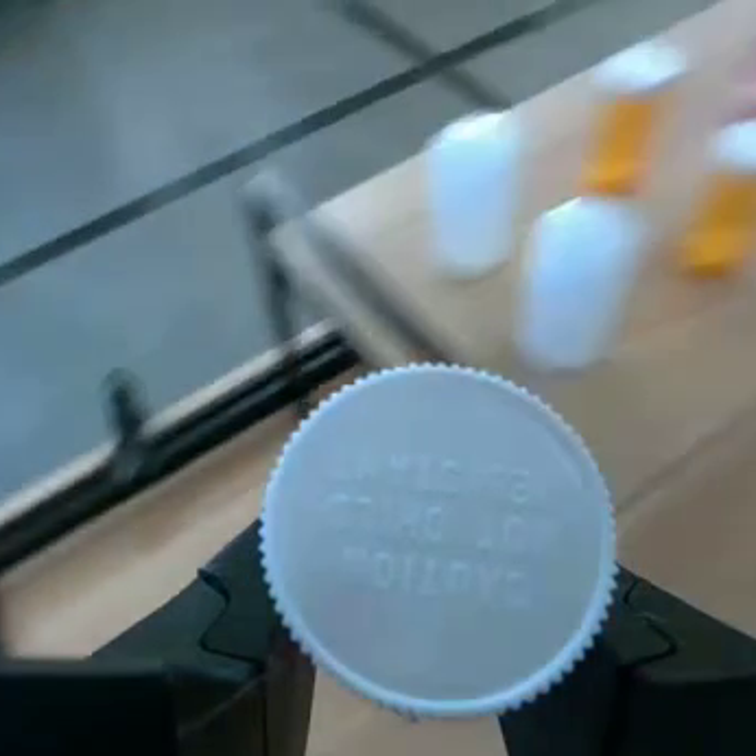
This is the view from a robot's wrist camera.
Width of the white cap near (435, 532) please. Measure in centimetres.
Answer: 3.1 centimetres.
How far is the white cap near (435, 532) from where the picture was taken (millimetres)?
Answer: 62 millimetres.
